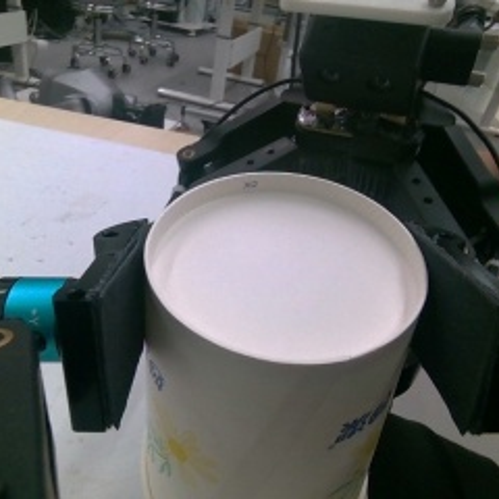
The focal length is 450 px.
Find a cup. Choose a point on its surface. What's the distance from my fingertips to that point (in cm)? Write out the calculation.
Where the fingertips would meet: at (271, 278), depth ≈ 11.4 cm
Cup: at (285, 265), depth ≈ 9.4 cm
Ahead = object depth - fingertip depth = 9.4 - 11.4 = -2.0 cm
Right of the fingertips ≈ 0.1 cm
Down from the fingertips ≈ -0.4 cm
Distance = √(ahead² + right² + down²) = √((-2.0)² + 0.1² + (-0.4)²) = 2.0 cm
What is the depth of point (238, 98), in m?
2.88
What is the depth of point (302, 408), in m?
0.08
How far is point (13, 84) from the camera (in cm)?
233.7
